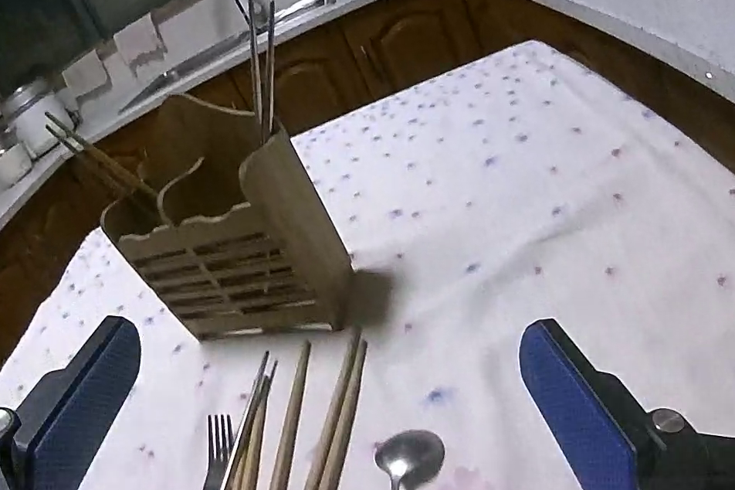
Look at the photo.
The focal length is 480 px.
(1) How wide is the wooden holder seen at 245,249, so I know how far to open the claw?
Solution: ~19.0 cm
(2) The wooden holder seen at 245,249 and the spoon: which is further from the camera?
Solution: the wooden holder
